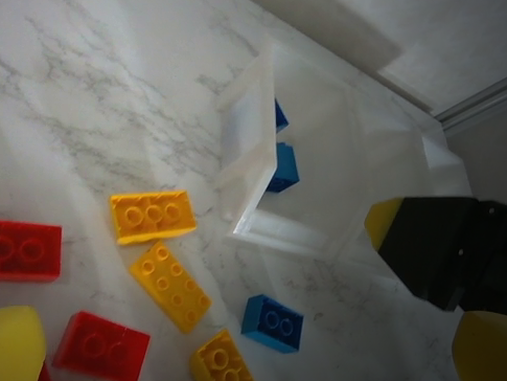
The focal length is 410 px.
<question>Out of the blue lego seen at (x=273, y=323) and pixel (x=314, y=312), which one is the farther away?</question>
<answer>pixel (x=314, y=312)</answer>
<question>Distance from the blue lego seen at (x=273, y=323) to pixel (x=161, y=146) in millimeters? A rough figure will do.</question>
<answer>174</answer>
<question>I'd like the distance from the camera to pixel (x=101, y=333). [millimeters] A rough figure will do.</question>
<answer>241</answer>
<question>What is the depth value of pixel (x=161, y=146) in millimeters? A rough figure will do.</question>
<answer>349</answer>
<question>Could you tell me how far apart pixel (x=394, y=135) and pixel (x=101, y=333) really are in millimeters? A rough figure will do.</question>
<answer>396</answer>
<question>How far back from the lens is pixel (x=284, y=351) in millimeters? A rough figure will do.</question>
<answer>339</answer>
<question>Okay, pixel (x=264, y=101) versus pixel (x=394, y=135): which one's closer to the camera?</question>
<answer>pixel (x=264, y=101)</answer>
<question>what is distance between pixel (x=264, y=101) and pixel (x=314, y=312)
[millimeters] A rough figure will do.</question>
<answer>204</answer>
